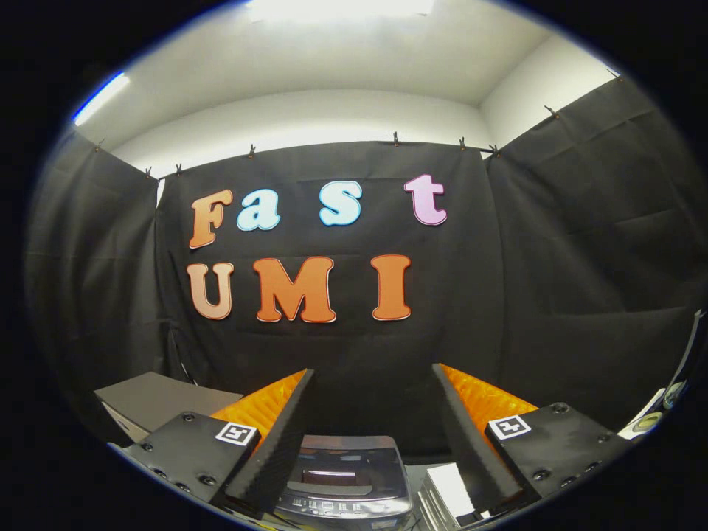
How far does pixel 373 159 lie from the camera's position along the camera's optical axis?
3.759 ft

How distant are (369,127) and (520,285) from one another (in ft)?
4.713

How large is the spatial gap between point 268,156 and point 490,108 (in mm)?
1887

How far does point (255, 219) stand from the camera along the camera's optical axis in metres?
1.103

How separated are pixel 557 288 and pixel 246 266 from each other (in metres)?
1.423

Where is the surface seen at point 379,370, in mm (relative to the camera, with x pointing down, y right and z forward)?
(560, 110, 1001)

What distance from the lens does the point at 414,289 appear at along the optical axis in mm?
1038

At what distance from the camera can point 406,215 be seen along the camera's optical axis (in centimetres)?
108.4

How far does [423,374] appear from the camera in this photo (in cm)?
98.3

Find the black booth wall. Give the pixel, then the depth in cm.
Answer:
[557, 280], 72.4 cm

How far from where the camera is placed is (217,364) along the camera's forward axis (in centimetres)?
106.2

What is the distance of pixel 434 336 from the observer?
100.2 cm

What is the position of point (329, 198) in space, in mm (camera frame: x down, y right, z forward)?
(-375, -124, 1109)

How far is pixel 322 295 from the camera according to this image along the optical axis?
1047 mm

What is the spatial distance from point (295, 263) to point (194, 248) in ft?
2.030

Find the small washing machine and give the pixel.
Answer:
(344, 476)

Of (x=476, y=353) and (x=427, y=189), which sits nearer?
(x=476, y=353)
